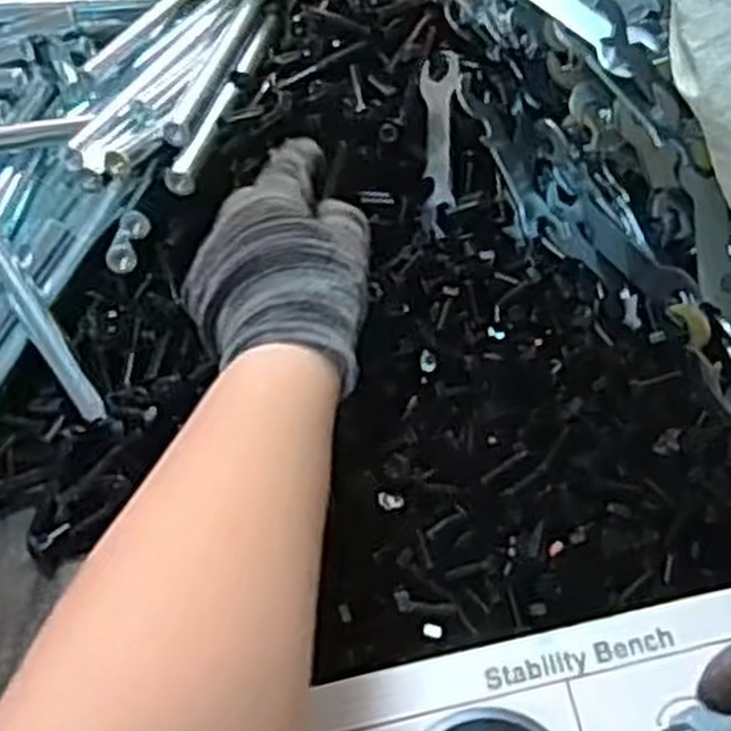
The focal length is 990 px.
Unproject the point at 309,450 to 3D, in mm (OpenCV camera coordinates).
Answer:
(-19, 29, 360)

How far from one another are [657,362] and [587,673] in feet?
0.45

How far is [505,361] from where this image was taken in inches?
17.98

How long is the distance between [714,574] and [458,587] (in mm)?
113

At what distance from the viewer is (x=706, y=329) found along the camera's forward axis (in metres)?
0.46

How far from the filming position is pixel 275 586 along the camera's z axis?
1.056 ft

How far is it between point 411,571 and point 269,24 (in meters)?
0.35

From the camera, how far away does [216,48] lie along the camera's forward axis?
566 mm

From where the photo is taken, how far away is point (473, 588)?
0.44m

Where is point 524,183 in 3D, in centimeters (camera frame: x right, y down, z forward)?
(8.1, -9.2, 48.9)

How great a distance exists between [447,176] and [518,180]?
1.44 inches

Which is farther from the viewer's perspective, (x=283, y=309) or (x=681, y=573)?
(x=681, y=573)

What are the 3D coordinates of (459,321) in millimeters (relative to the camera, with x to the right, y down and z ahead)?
(45, -21, 468)

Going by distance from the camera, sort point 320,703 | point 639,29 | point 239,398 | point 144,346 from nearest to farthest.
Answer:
point 239,398 → point 320,703 → point 639,29 → point 144,346

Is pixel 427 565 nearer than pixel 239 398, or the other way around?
pixel 239 398

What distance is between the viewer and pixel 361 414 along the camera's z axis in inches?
18.65

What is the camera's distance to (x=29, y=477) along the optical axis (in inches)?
21.12

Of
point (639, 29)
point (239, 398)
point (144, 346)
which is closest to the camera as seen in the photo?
point (239, 398)

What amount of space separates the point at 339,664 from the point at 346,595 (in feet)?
0.09

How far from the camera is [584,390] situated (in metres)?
0.45

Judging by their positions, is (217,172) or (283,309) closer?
(283,309)

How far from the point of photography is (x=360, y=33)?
536 millimetres

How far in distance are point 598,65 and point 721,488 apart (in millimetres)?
205
